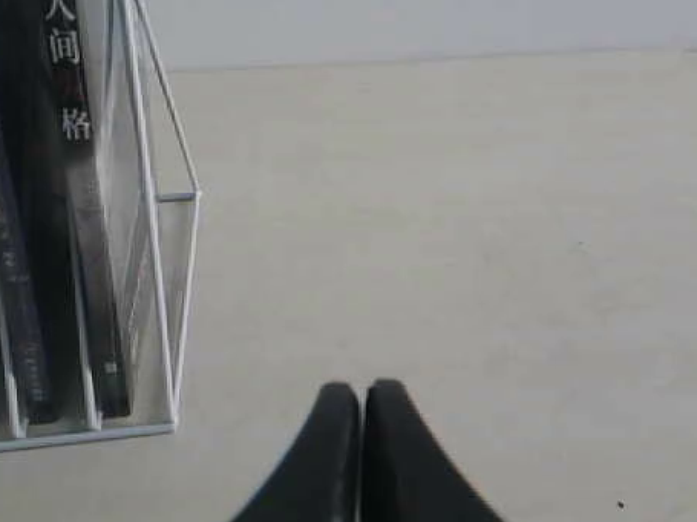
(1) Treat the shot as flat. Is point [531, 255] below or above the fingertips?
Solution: Above
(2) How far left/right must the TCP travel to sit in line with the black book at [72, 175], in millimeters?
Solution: Left: 104 millimeters
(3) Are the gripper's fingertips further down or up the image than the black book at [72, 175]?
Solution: Down
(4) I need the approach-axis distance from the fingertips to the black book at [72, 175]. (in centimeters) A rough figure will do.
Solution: 16 centimeters
